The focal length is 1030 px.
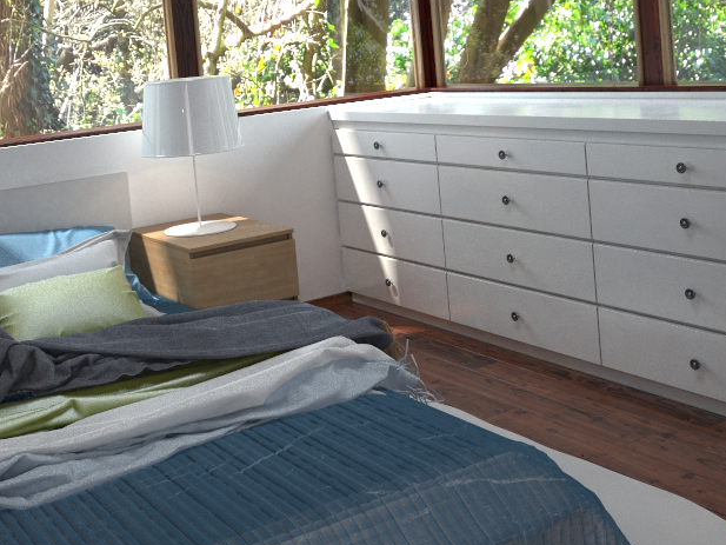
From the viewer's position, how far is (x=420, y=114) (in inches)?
159

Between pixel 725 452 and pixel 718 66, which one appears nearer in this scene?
pixel 725 452

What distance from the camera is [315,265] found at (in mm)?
4690

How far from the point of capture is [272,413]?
2.56 m

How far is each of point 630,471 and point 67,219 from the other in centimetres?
225

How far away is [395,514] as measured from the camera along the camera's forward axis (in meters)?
2.13

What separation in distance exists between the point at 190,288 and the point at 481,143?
3.89 feet

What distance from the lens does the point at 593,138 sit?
3.36 meters

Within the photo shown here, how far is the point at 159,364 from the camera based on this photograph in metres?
2.73

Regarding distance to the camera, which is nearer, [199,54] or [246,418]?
[246,418]

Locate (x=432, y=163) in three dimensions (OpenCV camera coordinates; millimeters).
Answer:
(276, -433, 4085)

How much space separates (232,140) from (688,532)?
2070 mm

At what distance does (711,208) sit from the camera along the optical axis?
9.95 feet

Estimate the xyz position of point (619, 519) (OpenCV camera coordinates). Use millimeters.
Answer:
(600, 568, 2601)

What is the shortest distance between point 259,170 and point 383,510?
2540 millimetres

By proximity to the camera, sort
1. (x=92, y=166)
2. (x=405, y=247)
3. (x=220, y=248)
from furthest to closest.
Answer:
(x=405, y=247) > (x=92, y=166) > (x=220, y=248)

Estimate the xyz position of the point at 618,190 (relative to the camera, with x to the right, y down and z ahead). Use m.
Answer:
(0.81, -0.26, 3.30)

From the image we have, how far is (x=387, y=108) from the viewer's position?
14.5ft

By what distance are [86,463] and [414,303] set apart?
221cm

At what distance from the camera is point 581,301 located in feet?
11.7

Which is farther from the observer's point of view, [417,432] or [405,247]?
[405,247]

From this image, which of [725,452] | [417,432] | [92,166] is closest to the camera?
[417,432]

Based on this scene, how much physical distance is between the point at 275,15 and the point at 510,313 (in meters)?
1.73
